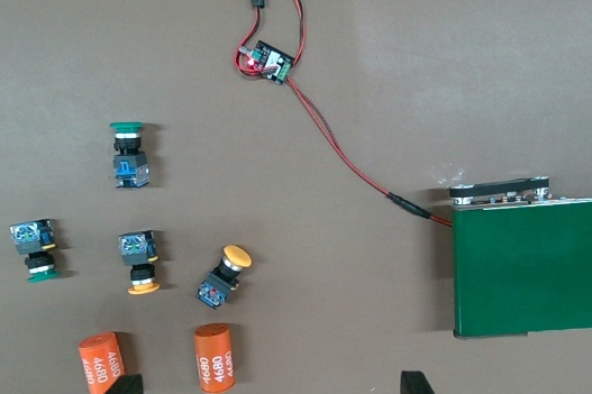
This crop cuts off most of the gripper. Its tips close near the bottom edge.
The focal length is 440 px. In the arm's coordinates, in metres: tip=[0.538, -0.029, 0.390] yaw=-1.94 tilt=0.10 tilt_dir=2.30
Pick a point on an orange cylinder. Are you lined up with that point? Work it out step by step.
Orange cylinder: pixel (212, 339)
Where the gripper would land: (308, 211)
Error right in the image ≈ -0.122 m
Error up in the image ≈ -0.154 m
Image right, in the arm's axes = (cos(yaw), sin(yaw)) = (cos(-1.94), sin(-1.94)) = (-0.361, -0.933)
Image up, in the arm's axes = (-sin(yaw), cos(yaw)) = (0.933, -0.361)
Move = error right * image right + error up * image up = -0.122 * (-0.361, -0.933) + (-0.154) * (0.933, -0.361) = (-0.100, 0.169) m
New position = tip + move = (0.538, -0.029) + (-0.100, 0.169) = (0.438, 0.140) m
Distance to move = sqrt((-0.100)^2 + 0.169^2) = 0.196 m
Lined up (within 0.02 m)? 0.196 >= 0.02, so no
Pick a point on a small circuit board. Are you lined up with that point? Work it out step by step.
Small circuit board: pixel (267, 56)
Where the gripper would land: (308, 211)
Error right in the image ≈ -0.045 m
Error up in the image ≈ 0.189 m
Image right, in the arm's axes = (cos(yaw), sin(yaw)) = (cos(-1.94), sin(-1.94)) = (-0.361, -0.933)
Image up, in the arm's axes = (-sin(yaw), cos(yaw)) = (0.933, -0.361)
Move = error right * image right + error up * image up = -0.045 * (-0.361, -0.933) + 0.189 * (0.933, -0.361) = (0.193, -0.026) m
New position = tip + move = (0.538, -0.029) + (0.193, -0.026) = (0.731, -0.055) m
Distance to move = sqrt(0.193^2 + (-0.026)^2) = 0.195 m
Lined up (within 0.02 m)? 0.195 >= 0.02, so no
